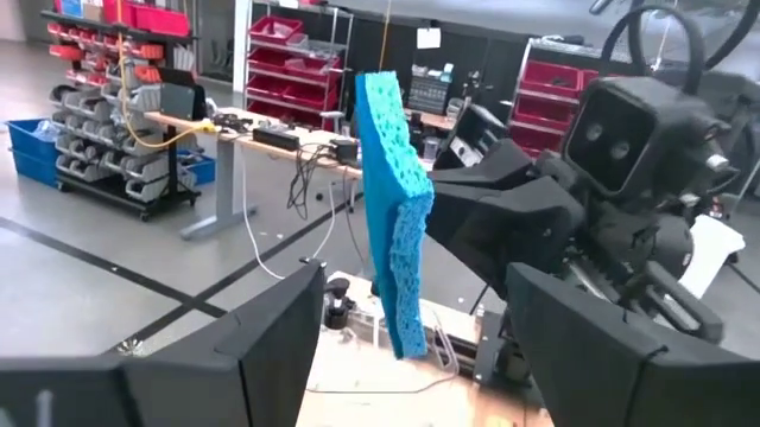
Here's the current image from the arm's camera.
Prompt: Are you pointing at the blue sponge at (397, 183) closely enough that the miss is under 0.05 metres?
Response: yes

